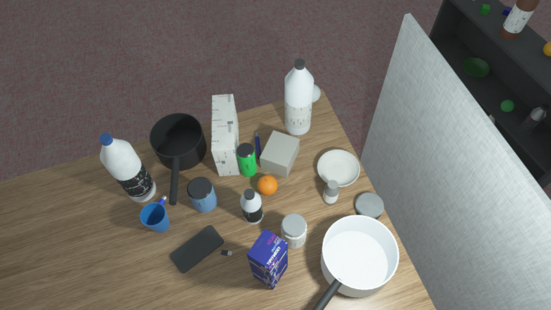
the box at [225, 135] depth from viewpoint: 4.0 ft.
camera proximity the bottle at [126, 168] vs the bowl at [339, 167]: The bottle.
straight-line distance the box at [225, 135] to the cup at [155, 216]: 1.1 ft.
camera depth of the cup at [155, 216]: 4.1 ft.
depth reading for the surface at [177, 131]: 4.7 ft.
